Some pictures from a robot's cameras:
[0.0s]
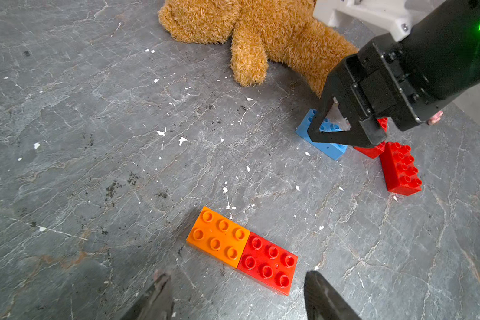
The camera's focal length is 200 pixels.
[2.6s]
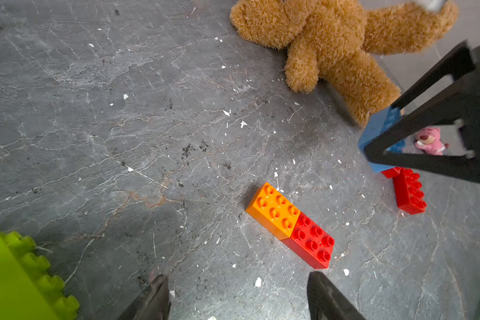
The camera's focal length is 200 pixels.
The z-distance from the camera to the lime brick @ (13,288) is 11 centimeters.
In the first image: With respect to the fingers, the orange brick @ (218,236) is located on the left.
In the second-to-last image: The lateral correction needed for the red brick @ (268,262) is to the right.
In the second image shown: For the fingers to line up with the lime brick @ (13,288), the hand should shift 12 centimeters left.
